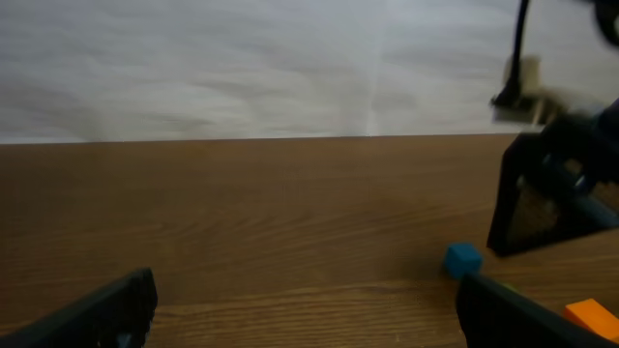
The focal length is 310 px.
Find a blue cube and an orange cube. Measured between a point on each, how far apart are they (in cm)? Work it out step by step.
Blue cube: pixel (462, 261), depth ≈ 33.1 cm
Orange cube: pixel (585, 312), depth ≈ 22.0 cm
Gap across the image ≈ 3.0 cm
Depth gap = 33.1 - 22.0 = 11.1 cm
Total distance = sqrt(gap across the image^2 + depth gap^2) = sqrt(3.0^2 + 11.1^2) = 11.5 cm
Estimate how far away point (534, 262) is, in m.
0.364
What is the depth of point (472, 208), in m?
0.458
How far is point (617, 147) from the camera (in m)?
0.171
